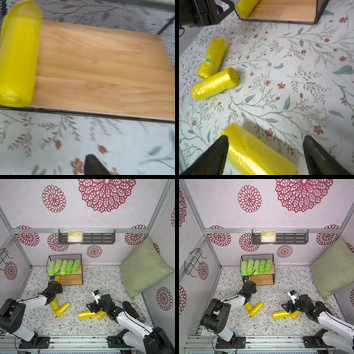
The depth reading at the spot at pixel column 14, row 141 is 16.0 cm.
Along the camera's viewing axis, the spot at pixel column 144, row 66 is 26.1 cm out.
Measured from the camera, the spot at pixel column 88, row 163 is 9.8 cm away.
